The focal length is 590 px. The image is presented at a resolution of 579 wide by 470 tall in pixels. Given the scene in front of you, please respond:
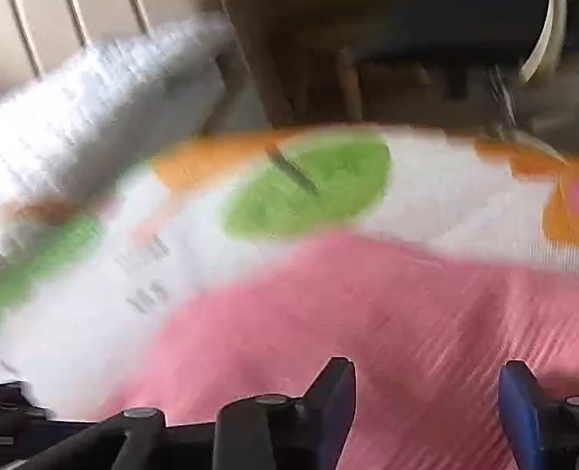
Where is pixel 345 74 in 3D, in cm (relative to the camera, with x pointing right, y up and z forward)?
(14.3, 44.1, 159.7)

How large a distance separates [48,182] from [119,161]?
0.449ft

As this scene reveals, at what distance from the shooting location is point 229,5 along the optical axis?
1.435m

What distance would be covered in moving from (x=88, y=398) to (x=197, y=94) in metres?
0.963

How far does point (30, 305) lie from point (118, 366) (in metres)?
0.221

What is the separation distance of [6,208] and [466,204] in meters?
0.578

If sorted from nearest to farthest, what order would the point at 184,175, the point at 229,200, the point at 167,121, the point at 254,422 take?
the point at 254,422, the point at 229,200, the point at 184,175, the point at 167,121

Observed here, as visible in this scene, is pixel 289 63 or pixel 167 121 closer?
pixel 167 121

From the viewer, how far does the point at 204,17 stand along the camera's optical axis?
136.9 cm

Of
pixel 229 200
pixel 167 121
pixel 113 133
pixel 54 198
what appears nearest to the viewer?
pixel 229 200

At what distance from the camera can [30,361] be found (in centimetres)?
41.1

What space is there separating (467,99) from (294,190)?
85.0 cm

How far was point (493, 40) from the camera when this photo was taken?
84.3 cm

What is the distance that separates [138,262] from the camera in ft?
1.527

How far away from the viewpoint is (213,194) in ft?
1.627

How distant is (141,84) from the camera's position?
0.973m

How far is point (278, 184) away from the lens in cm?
45.0

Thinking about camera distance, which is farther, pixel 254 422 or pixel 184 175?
pixel 184 175

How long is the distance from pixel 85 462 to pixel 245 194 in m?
0.389

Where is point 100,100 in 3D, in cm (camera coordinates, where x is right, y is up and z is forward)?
(-32.6, 22.1, 95.7)

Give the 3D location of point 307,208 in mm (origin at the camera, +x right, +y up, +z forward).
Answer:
(12, 17, 394)

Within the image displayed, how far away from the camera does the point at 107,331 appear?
367 millimetres
